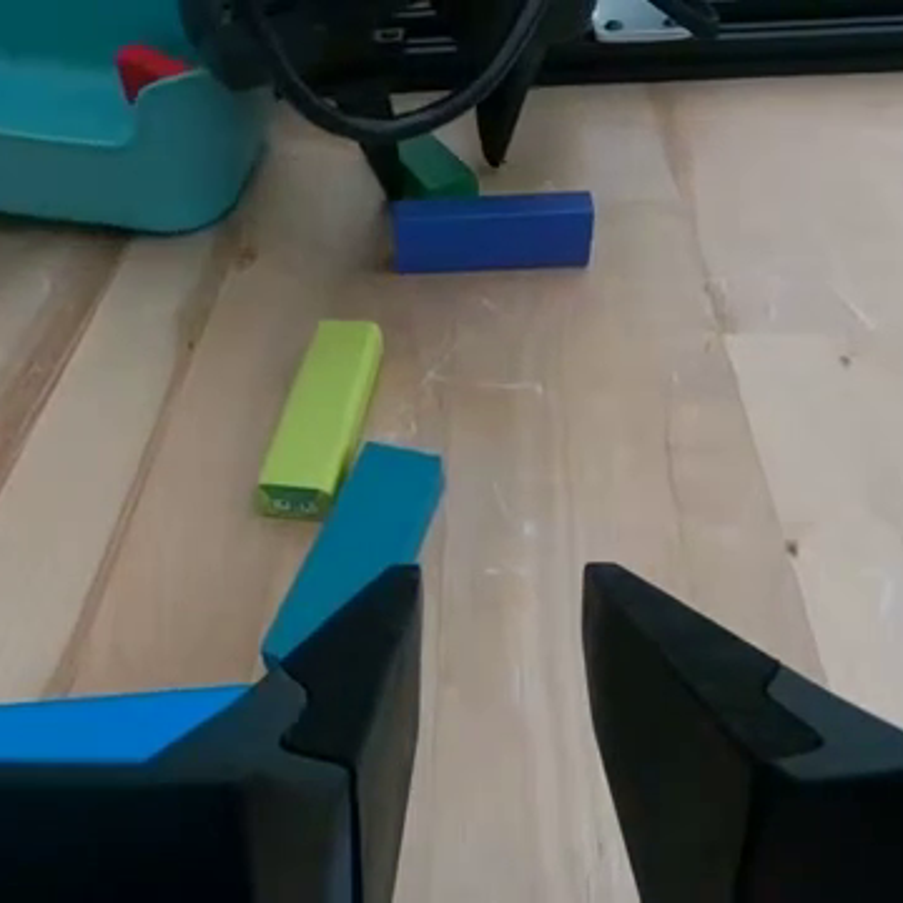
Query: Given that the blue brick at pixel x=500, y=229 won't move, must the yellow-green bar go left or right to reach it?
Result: right
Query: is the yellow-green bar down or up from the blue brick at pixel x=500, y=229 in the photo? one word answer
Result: down
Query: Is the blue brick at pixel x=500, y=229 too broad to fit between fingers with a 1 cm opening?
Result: yep
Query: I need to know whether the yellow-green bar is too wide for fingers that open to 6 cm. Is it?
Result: nope
